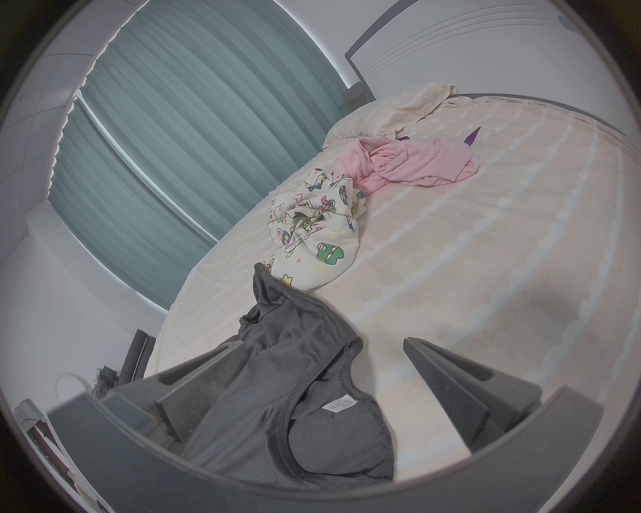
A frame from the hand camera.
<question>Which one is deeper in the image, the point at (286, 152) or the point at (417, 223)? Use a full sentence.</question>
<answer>Of the point at (417, 223) and the point at (286, 152), the camera is farther from the point at (286, 152).</answer>
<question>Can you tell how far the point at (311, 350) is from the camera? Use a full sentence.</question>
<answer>By my estimate, the point at (311, 350) is 19.6 centimetres from the camera.</answer>
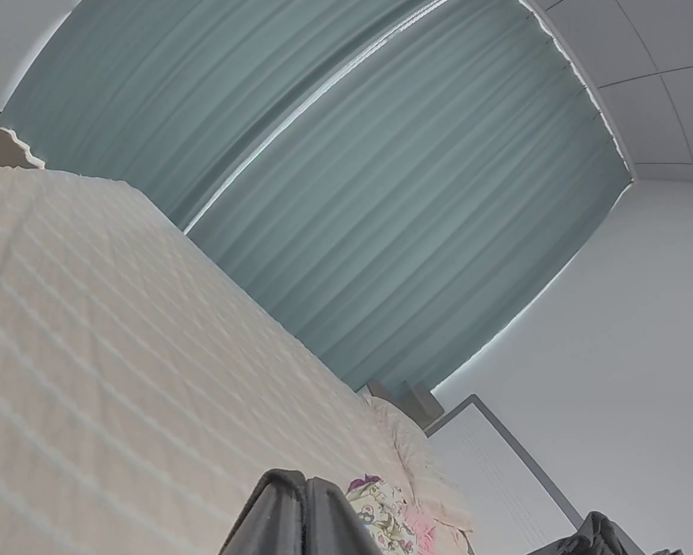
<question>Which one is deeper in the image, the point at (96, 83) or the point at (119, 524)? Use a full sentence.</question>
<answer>Of the point at (119, 524) and the point at (96, 83), the camera is farther from the point at (96, 83).</answer>
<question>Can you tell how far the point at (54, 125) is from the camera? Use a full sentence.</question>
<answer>By my estimate, the point at (54, 125) is 128.1 centimetres from the camera.</answer>
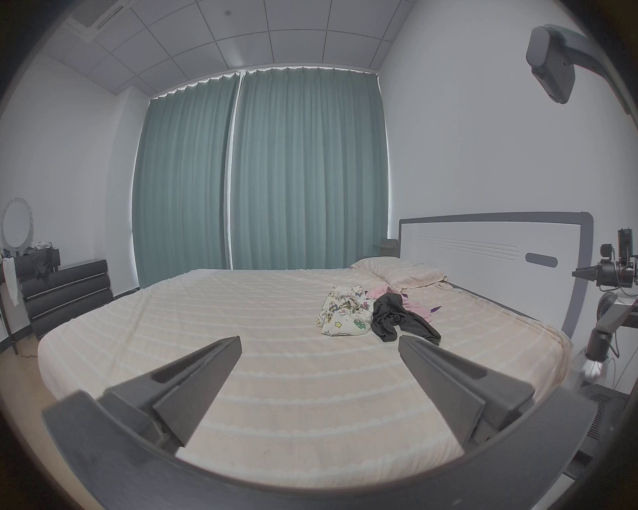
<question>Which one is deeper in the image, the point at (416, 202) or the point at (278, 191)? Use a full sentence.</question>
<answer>Of the point at (278, 191) and the point at (416, 202), the camera is farther from the point at (278, 191).</answer>
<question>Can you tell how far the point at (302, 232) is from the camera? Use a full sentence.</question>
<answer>By my estimate, the point at (302, 232) is 184.5 centimetres from the camera.</answer>
